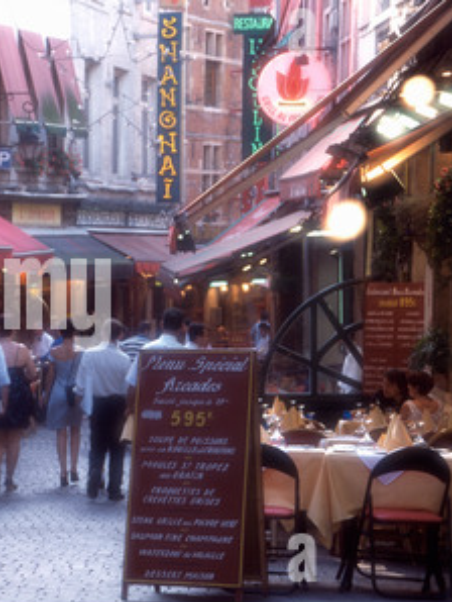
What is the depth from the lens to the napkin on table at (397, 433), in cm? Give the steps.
Edge pixels: (395, 415), (395, 450)
Real span parallel to the image plane ≈ 22.0 cm
Span in the image = 450 - 415 = 35 px
Focal length ≈ 1730 px
Depth = focal length * real span / span in the image = 1730 * 22.0 / 35 = 1087.4 cm
